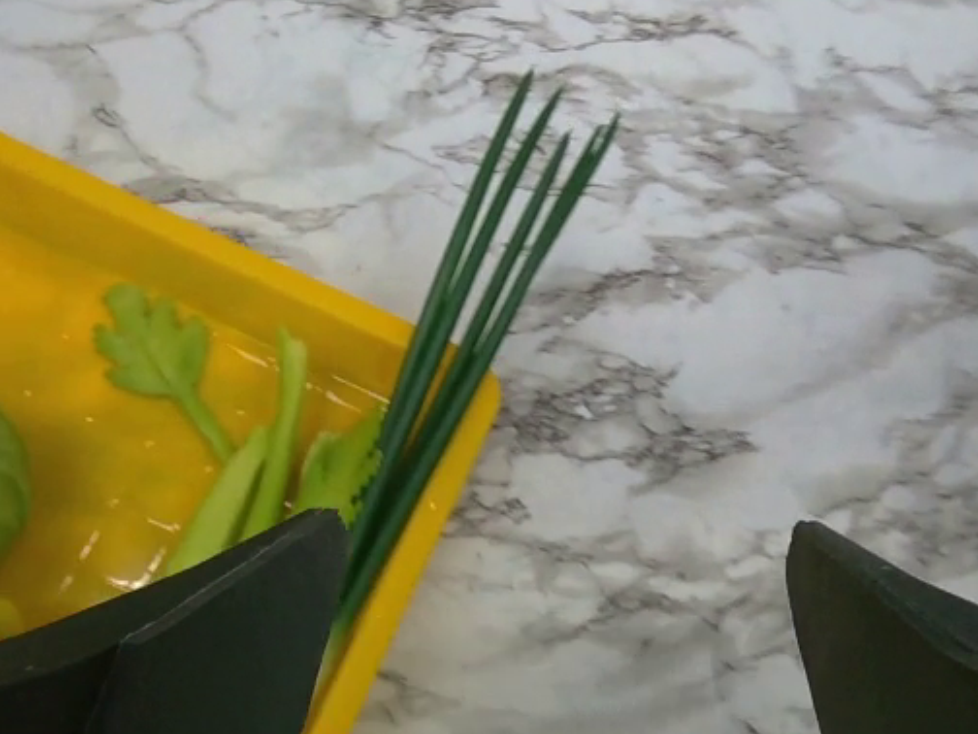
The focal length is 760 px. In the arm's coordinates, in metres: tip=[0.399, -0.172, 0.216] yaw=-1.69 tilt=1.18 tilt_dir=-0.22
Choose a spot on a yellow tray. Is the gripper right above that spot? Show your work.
Yellow tray: at (53, 233)
Where the gripper would land: (469, 617)
Offset right in the picture ~ -0.178 m
Offset up in the picture ~ 0.147 m
Picture right, in the arm's axes = (cos(yaw), sin(yaw)) = (cos(-1.69), sin(-1.69)) = (-0.119, -0.993)
Picture up, in the arm's axes = (-sin(yaw), cos(yaw)) = (0.993, -0.119)
Move = offset right * picture right + offset up * picture up = -0.178 * (-0.119, -0.993) + 0.147 * (0.993, -0.119) = (0.167, 0.159) m
Target = tip + move = (0.399, -0.172) + (0.167, 0.159) = (0.566, -0.013) m
Length of the move = sqrt(0.167**2 + 0.159**2) = 0.231 m
Lined up (within 0.02 m)? 0.231 >= 0.02, so no
